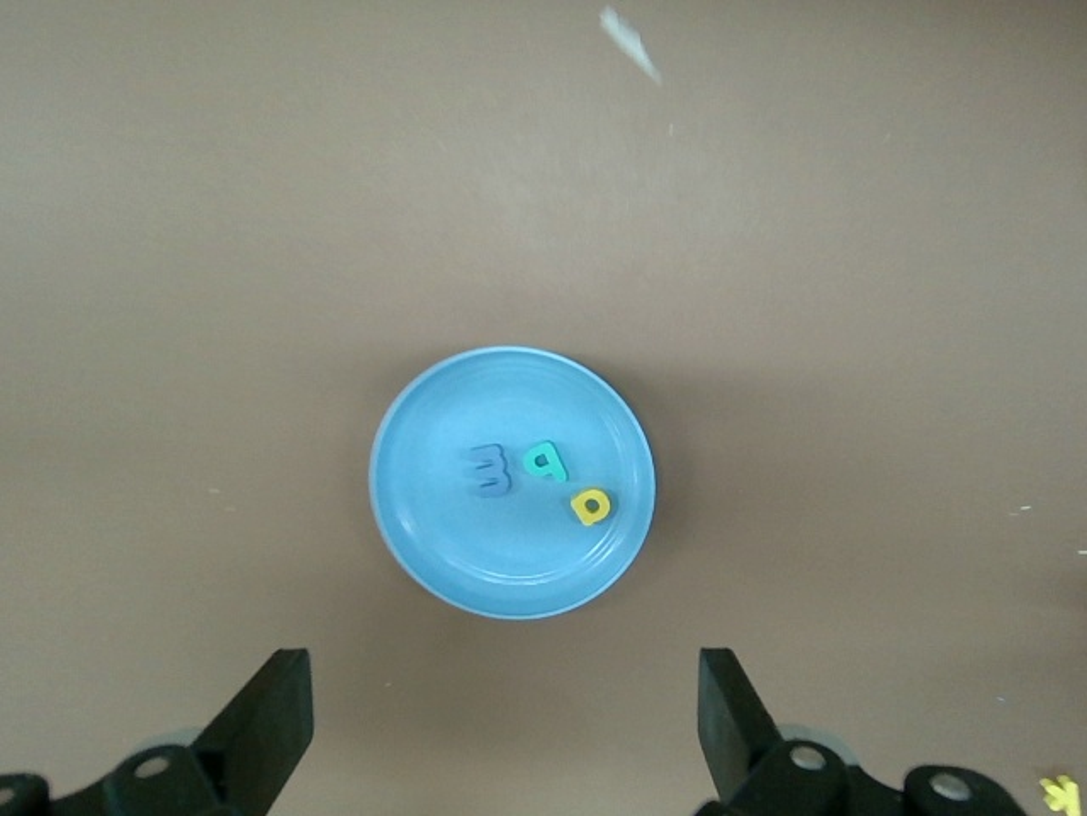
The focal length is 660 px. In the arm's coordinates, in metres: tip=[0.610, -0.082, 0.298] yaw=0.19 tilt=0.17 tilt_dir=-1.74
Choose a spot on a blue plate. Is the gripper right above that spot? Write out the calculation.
Blue plate: at (515, 485)
Going straight down, the gripper lands at: (559, 398)
Offset right in the picture ≈ -0.032 m
Offset up in the picture ≈ -0.063 m
Picture right, in the arm's axes = (cos(yaw), sin(yaw)) = (cos(0.19), sin(0.19)) = (0.982, 0.189)
Picture up, in the arm's axes = (-sin(yaw), cos(yaw)) = (-0.189, 0.982)
Move = offset right × picture right + offset up × picture up = -0.032 × (0.982, 0.189) + (-0.063) × (-0.189, 0.982) = (-0.020, -0.068) m
Target = tip + move = (0.610, -0.082) + (-0.020, -0.068) = (0.590, -0.150) m
Distance to move = √((-0.020)² + (-0.068)²) = 0.071 m
Lined up (within 0.02 m)? 0.071 ≥ 0.02, so no
